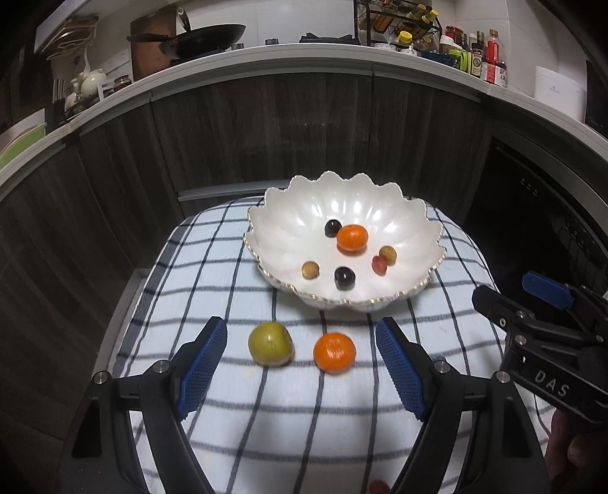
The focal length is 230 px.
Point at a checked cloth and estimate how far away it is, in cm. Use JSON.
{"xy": [213, 274], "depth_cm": 33.5}
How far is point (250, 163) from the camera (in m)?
0.606
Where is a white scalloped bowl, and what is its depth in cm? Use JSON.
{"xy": [344, 212], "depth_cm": 41.4}
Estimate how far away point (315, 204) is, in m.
0.412
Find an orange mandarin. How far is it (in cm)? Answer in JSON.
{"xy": [352, 238], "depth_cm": 33.0}
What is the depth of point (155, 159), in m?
0.558
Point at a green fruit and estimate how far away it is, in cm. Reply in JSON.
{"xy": [271, 343], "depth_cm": 21.8}
